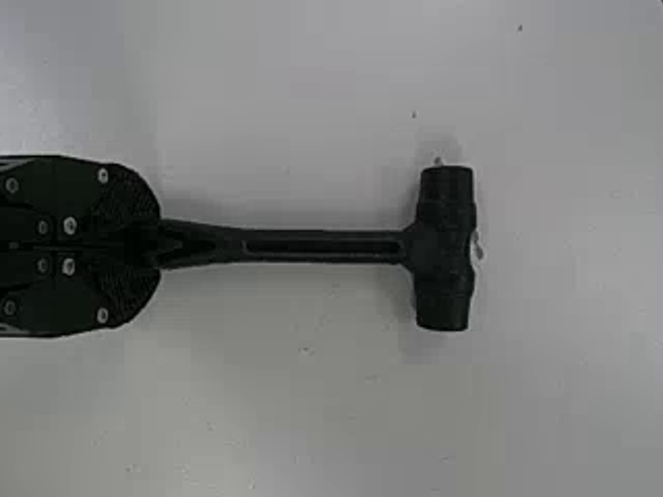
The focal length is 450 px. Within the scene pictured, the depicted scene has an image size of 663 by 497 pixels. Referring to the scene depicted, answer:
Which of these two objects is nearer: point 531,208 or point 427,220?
point 427,220

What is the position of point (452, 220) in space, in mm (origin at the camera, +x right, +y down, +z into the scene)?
(47, -11, 181)

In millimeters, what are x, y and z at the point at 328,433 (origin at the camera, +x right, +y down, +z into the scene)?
(-2, 83, 202)

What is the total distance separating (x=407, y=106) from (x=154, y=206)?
0.377 feet

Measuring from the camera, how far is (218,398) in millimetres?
194

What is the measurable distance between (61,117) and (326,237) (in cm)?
12.1

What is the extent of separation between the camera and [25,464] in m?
0.183

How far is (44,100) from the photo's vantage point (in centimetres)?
17.7

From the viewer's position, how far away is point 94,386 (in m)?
0.186

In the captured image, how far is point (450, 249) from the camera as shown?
0.596 ft

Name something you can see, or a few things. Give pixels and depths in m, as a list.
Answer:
- hammer (326, 245): 0.179 m

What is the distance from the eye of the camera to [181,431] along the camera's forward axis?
0.630 ft

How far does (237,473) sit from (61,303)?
11.2 centimetres

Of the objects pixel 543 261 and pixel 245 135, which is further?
pixel 543 261

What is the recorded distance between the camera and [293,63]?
0.626 feet

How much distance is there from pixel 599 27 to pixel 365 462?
0.223 metres

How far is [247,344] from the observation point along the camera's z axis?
194 mm

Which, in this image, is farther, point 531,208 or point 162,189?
point 531,208
